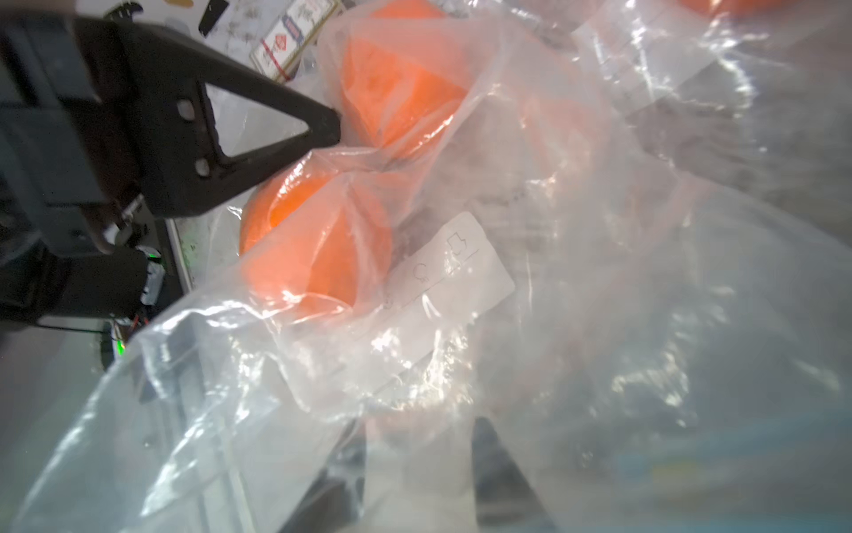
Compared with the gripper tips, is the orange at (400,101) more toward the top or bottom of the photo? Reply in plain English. The orange at (400,101) is nearer the top of the photo than the gripper tips.
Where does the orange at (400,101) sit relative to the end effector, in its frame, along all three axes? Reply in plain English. I can touch the orange at (400,101) with my fingertips by moving 1.0 cm left, 8.9 cm up and 8.8 cm forward.
